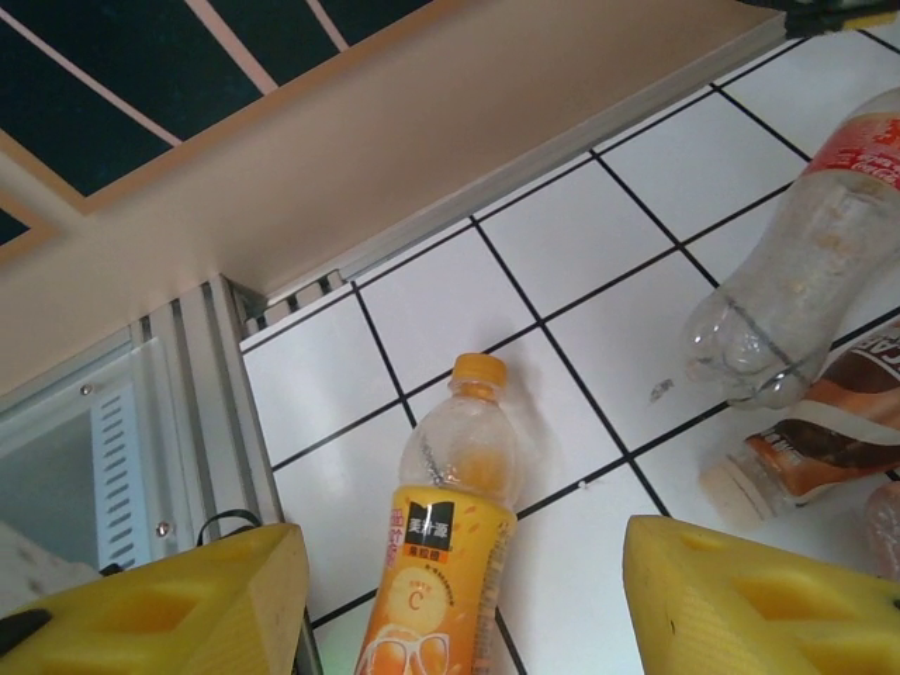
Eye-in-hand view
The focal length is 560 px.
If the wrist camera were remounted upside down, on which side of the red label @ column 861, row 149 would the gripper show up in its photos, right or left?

right

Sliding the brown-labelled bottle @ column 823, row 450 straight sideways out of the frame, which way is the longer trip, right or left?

left

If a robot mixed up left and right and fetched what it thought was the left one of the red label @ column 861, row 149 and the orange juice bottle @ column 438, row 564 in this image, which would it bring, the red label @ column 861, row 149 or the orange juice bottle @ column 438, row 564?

the red label

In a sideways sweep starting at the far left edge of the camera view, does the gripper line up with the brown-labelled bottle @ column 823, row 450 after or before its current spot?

after

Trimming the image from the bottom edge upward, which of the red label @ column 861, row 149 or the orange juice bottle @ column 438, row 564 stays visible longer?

the red label

